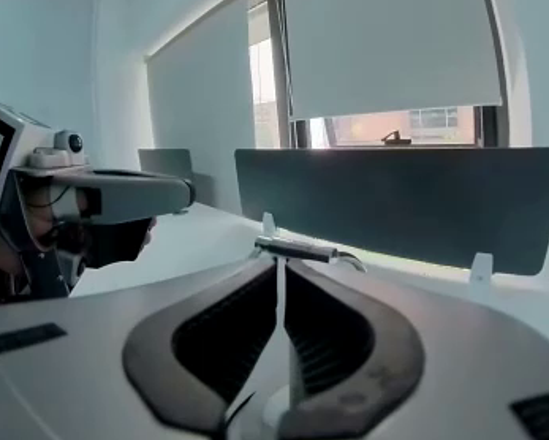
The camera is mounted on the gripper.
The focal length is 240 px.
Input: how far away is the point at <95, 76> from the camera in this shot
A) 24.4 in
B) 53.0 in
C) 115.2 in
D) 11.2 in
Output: B) 53.0 in
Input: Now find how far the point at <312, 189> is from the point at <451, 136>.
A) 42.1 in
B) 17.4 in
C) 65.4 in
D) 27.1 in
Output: D) 27.1 in
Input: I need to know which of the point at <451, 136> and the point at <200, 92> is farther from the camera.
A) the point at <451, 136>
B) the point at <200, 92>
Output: B) the point at <200, 92>
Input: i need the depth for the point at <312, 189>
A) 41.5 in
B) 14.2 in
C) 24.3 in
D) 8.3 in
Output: C) 24.3 in
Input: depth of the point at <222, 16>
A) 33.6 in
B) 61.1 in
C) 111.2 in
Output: A) 33.6 in
